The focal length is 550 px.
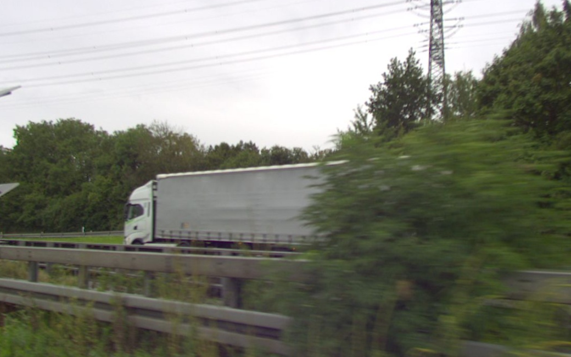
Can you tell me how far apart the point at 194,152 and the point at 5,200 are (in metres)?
60.6

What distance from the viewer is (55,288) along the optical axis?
8.19 metres

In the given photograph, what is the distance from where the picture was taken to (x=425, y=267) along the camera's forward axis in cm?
345

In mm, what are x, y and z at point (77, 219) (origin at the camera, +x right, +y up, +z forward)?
(-29073, -5564, 75828)

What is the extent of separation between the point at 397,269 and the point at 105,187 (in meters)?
73.3

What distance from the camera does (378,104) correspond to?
52.5m

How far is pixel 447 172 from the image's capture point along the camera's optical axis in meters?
3.91

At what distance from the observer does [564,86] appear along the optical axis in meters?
29.7

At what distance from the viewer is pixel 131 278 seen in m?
7.80

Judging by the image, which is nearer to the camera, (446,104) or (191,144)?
(446,104)

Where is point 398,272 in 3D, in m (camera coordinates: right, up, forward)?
(0.73, -0.59, 3.54)

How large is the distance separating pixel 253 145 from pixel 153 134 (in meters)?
13.1

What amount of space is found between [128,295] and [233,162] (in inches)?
2150

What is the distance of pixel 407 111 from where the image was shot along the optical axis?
53.7 meters

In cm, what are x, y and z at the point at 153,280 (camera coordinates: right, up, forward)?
(-180, -135, 735)

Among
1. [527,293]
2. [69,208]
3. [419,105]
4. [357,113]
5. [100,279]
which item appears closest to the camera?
[527,293]

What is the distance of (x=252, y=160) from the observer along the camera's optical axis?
64.5m

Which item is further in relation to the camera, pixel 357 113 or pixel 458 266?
pixel 357 113

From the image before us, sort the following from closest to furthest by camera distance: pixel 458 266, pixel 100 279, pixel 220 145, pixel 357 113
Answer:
pixel 458 266, pixel 100 279, pixel 357 113, pixel 220 145

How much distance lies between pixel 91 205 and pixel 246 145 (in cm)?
2335

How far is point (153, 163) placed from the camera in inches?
2636

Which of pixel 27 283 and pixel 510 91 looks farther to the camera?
pixel 510 91

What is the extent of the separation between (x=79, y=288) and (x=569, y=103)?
2829cm
